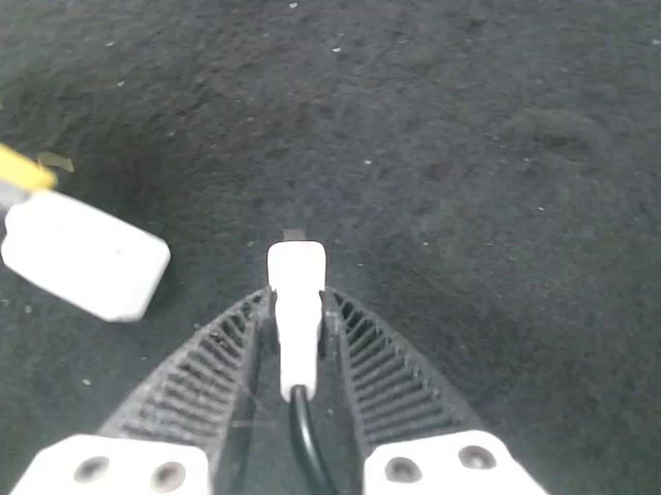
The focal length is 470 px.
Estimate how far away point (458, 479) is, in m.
0.072
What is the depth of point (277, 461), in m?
0.163
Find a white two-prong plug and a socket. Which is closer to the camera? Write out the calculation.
White two-prong plug: at (297, 310), depth ≈ 12.0 cm
Socket: at (84, 268), depth ≈ 15.7 cm
Depths: 12.0 < 15.7
Closer: white two-prong plug
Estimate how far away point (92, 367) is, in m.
0.173
